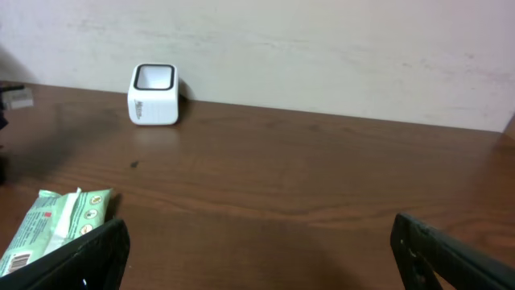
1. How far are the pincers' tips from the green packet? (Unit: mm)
approx. 261 mm
